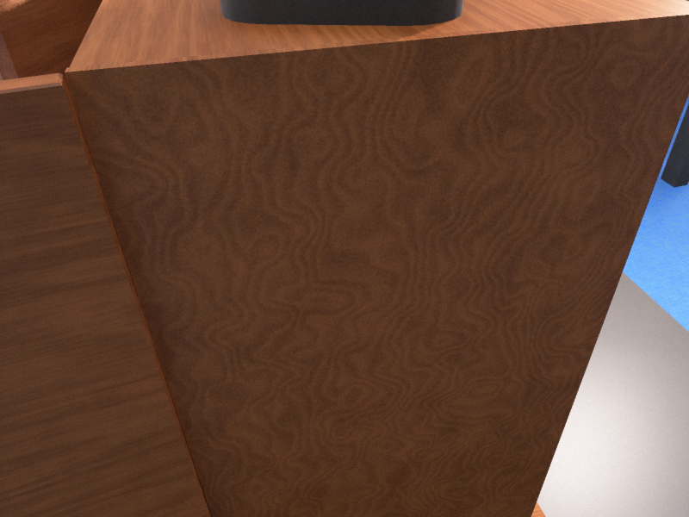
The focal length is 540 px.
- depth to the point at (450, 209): 305 millimetres
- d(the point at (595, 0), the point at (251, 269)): 238 millimetres
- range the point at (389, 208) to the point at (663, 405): 829 millimetres
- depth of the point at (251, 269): 297 millimetres
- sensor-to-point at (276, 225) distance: 284 millimetres
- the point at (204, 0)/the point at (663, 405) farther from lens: the point at (663, 405)
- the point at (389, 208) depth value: 294 millimetres
